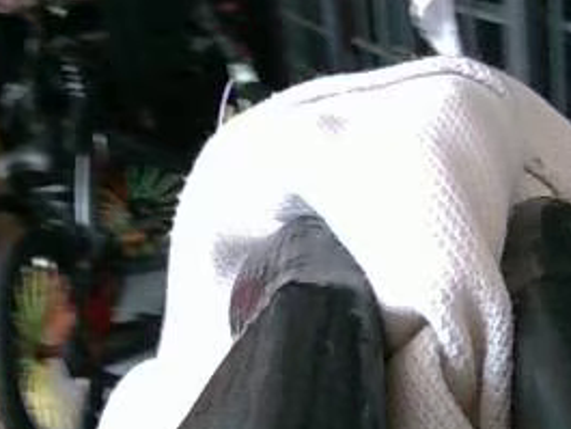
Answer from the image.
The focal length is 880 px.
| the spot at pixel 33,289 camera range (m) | 1.366 |
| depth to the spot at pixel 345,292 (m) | 0.069 |
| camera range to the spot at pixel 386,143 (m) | 0.080 |
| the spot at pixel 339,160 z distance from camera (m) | 0.082 |
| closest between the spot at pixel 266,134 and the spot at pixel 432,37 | spot at pixel 266,134 |
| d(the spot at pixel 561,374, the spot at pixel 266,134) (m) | 0.045 |
